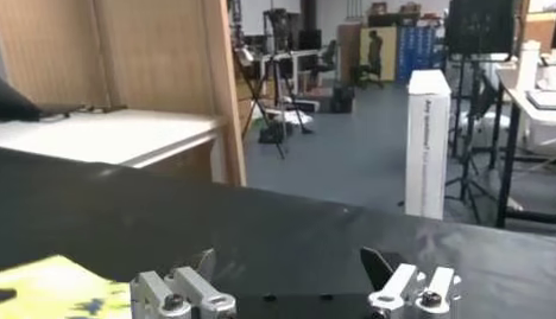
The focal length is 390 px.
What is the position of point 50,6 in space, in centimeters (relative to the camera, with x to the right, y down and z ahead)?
(-118.4, -79.6, 201.3)

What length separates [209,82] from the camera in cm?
170.3

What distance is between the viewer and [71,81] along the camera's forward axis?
85.10 inches

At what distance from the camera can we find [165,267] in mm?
498

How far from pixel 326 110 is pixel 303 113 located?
0.430 meters

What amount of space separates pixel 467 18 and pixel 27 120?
2.074 m

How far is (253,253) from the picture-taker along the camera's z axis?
1.710 feet

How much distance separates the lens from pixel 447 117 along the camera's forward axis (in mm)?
1144

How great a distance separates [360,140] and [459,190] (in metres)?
1.397

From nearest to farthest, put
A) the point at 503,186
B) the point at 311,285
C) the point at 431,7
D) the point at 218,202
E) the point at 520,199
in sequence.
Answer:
the point at 311,285, the point at 218,202, the point at 503,186, the point at 520,199, the point at 431,7

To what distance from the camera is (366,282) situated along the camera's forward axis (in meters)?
0.452

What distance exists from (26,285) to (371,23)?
22.183 feet

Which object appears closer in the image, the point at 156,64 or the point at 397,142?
the point at 156,64

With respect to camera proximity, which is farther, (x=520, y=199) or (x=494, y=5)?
(x=520, y=199)

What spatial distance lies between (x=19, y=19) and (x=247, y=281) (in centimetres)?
211.8

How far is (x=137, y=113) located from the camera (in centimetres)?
159.0

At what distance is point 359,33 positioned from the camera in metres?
6.446

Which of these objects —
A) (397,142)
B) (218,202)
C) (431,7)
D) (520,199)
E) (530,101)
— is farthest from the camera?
(431,7)

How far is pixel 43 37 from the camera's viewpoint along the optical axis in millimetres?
2023

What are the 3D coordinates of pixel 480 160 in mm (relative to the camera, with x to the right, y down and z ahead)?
(1639, 11, 3182)

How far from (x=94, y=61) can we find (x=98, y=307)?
7.134 feet

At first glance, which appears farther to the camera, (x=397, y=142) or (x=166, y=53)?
(x=397, y=142)

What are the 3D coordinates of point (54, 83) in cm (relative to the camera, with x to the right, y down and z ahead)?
(-122.0, -41.3, 210.4)
